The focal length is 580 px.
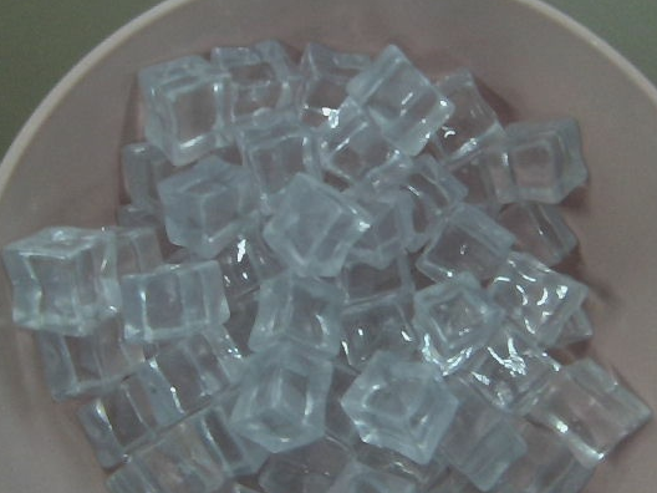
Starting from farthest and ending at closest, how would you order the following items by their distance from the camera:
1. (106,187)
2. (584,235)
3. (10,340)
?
(584,235), (106,187), (10,340)

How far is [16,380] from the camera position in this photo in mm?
164

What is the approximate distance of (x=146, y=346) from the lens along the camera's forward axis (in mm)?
187

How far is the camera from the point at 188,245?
0.626 ft

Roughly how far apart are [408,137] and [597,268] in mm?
84

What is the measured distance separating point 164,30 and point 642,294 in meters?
0.176

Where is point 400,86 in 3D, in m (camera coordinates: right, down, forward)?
(0.024, -0.053, 0.193)

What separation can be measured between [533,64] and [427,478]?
0.140m

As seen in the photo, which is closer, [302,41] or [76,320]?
[76,320]

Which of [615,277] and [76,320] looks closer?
[76,320]

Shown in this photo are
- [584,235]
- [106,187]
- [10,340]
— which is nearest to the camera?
[10,340]

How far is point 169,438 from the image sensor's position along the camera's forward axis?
0.613 feet

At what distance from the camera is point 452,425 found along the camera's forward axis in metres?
0.195

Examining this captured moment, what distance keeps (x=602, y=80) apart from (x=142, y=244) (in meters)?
0.151

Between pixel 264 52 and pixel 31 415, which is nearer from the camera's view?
pixel 31 415

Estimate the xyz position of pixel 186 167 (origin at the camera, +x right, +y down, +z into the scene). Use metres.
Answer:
(-0.047, -0.026, 0.191)

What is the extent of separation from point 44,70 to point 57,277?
0.135 m

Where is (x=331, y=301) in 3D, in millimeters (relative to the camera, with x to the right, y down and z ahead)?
(1, 19, 195)

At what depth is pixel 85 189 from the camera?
0.596ft

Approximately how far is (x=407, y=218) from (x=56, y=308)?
4.53 inches

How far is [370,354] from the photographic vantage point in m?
0.198

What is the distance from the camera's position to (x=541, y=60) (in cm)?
18.7

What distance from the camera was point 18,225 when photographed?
161 millimetres
